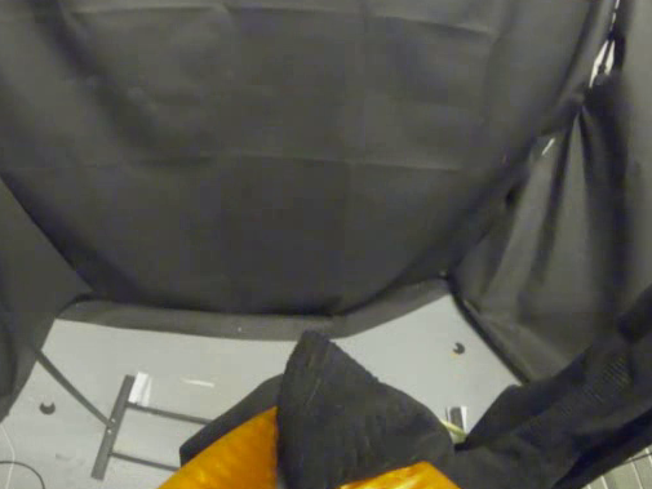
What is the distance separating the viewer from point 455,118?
0.441 m

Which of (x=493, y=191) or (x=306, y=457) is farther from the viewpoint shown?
(x=493, y=191)

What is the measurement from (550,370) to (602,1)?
1.867 feet

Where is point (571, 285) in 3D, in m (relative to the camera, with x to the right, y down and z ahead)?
(0.339, 0.074, 0.499)

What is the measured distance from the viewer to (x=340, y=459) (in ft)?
0.314

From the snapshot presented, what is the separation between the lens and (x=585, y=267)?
0.475 m

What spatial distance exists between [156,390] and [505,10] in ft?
2.224

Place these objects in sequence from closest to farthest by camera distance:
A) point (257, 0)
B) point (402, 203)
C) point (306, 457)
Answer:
point (306, 457) → point (257, 0) → point (402, 203)

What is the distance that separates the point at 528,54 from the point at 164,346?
0.644 m

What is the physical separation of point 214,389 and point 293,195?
310 millimetres

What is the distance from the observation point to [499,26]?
0.366 meters

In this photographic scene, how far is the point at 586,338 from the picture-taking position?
1.596 feet

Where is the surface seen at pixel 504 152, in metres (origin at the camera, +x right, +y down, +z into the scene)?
(0.232, -0.128, 0.485)

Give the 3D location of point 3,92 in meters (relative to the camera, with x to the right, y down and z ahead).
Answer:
(-0.373, -0.188, 0.337)

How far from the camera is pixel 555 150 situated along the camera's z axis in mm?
466

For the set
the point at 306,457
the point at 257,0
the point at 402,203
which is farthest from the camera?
the point at 402,203

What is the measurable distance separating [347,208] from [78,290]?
0.442 meters

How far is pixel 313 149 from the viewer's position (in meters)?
0.450

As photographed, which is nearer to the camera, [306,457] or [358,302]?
[306,457]

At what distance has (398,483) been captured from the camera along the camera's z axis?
8.7 cm

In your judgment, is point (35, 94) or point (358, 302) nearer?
point (35, 94)

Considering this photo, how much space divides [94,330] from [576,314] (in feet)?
2.288

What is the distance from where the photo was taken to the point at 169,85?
0.377 metres
